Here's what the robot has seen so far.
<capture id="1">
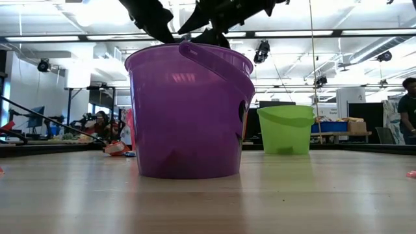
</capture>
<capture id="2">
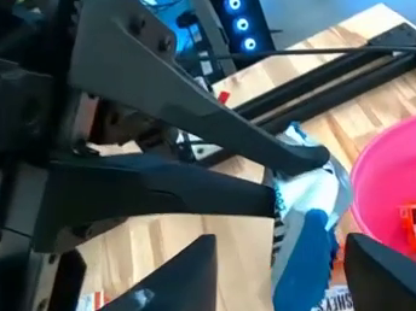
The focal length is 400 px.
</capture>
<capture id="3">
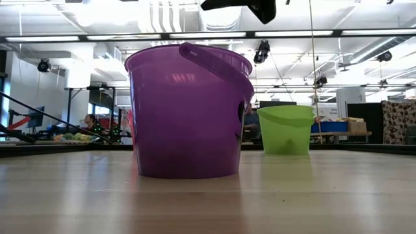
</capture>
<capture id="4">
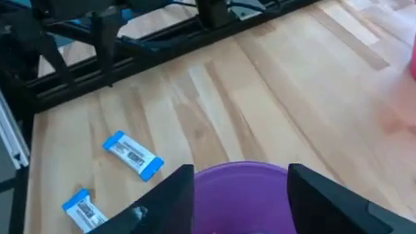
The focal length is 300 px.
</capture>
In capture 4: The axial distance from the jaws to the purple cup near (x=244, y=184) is 4.7 inches.
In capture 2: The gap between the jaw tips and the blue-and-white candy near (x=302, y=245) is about 0.7 inches.
